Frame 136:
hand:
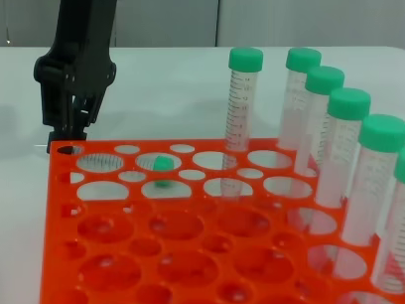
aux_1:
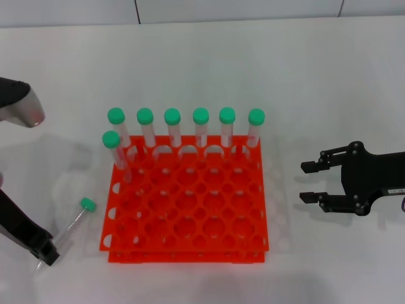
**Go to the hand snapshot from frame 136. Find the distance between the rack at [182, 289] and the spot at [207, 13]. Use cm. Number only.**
165.2

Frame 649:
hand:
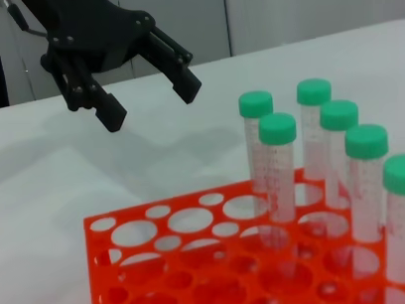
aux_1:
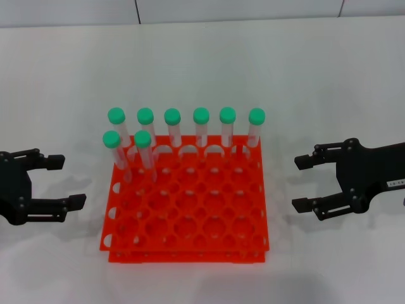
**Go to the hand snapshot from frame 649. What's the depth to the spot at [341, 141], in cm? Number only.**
34.6

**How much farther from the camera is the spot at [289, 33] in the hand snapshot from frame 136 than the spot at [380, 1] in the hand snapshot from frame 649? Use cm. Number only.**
31.9

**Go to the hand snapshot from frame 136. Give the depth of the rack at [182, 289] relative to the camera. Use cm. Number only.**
26.5

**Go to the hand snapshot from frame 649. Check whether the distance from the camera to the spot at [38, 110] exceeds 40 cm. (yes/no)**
Yes

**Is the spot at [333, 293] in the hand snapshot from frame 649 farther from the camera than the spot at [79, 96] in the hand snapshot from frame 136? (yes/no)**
No

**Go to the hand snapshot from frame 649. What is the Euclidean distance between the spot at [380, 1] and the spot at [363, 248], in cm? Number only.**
88.7

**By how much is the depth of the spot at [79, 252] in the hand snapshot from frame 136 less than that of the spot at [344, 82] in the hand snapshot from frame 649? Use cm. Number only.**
39.5

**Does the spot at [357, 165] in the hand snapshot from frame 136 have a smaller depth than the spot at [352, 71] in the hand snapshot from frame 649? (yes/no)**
Yes

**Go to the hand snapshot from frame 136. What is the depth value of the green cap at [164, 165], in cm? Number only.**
37.8

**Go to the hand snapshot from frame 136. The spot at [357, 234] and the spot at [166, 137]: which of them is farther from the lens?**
spot at [166, 137]

